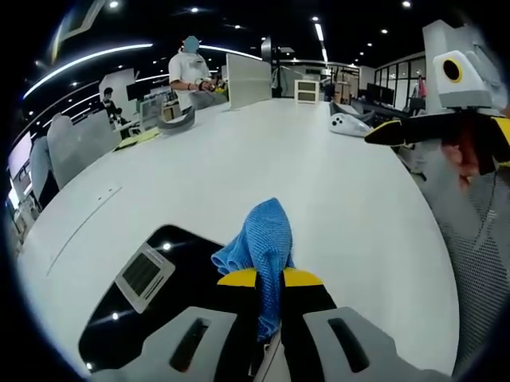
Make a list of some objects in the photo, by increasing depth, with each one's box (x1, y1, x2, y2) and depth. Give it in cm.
silver rectangular device: [115, 244, 175, 314]; 11.4 cm
white game controller: [329, 113, 371, 137]; 42.8 cm
white partition panel: [226, 53, 272, 108]; 97.6 cm
black computer monitor: [380, 88, 394, 105]; 216.0 cm
black computer monitor: [365, 84, 381, 102]; 227.3 cm

